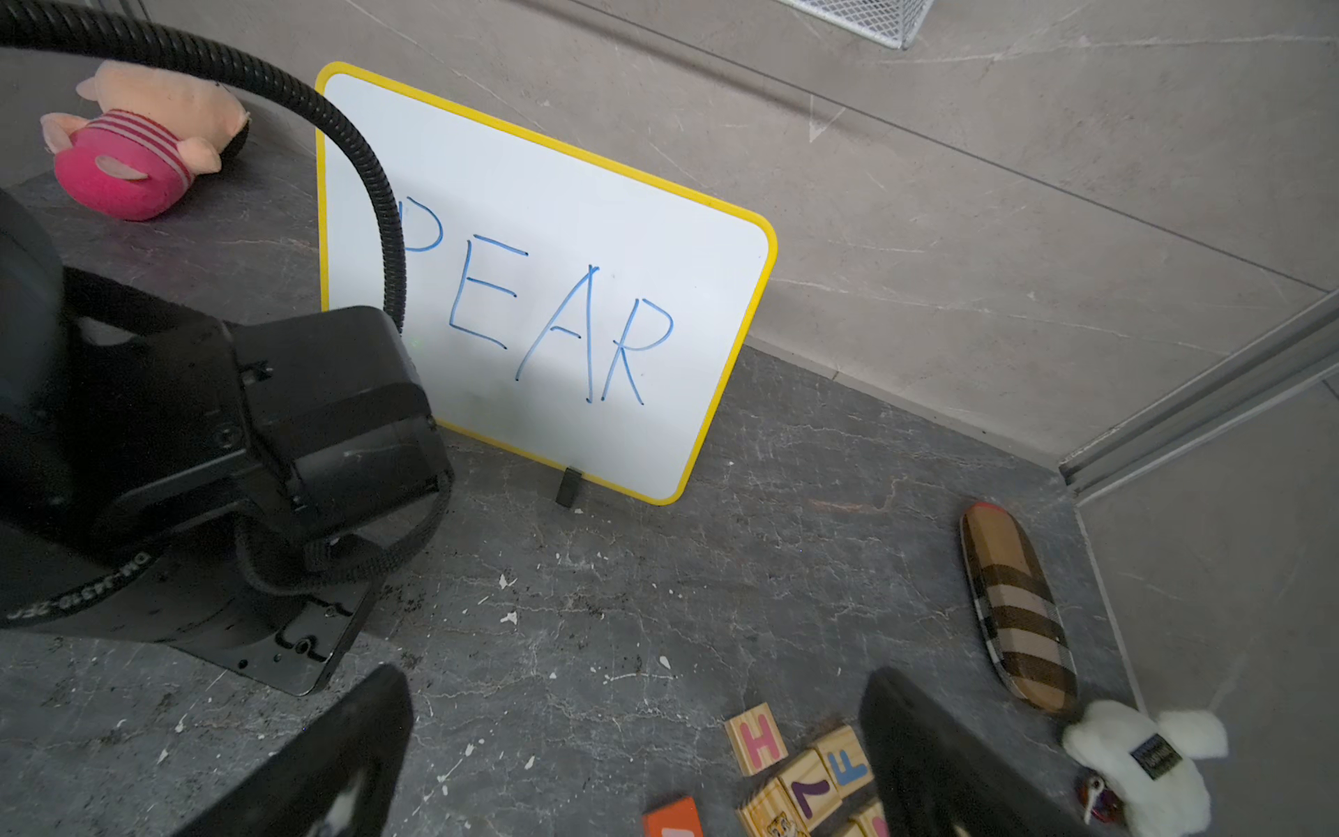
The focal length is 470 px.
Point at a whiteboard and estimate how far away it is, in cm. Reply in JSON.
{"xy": [536, 291], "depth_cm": 32.0}
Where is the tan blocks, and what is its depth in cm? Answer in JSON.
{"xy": [796, 776], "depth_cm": 29.5}
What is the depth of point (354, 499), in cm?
14.9
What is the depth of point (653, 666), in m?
0.327
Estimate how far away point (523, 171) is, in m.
0.290
